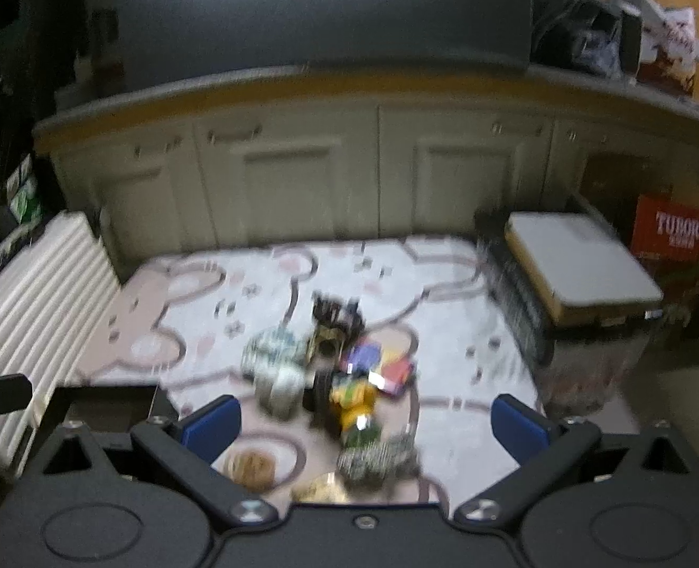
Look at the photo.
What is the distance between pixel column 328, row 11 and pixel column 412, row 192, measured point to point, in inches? around 15.2 in
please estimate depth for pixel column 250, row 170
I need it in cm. around 73.0 cm
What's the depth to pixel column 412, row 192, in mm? around 762 mm
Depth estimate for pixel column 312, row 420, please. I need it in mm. around 476 mm
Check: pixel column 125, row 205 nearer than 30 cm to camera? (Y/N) N
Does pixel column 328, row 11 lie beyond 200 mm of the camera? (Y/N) Y
